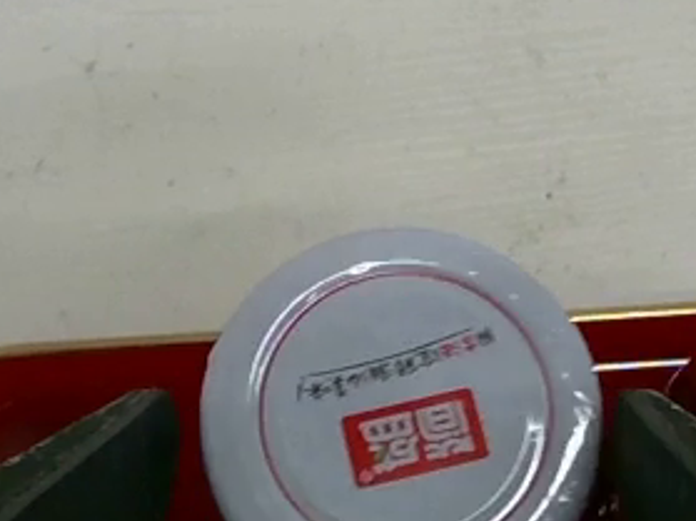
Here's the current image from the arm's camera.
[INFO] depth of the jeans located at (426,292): not visible
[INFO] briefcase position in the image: no briefcase in this image
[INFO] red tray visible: 1
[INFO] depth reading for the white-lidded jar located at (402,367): 0.150 meters
